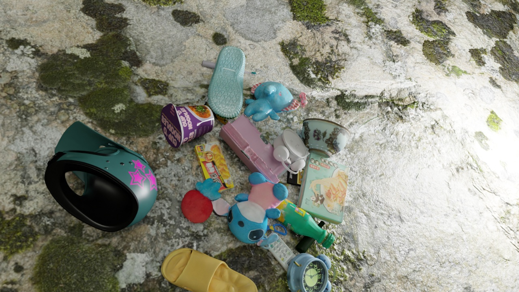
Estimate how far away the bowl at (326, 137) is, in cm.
120.0
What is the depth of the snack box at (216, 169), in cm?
109.7
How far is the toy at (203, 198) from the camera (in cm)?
102.4
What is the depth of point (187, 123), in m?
1.020
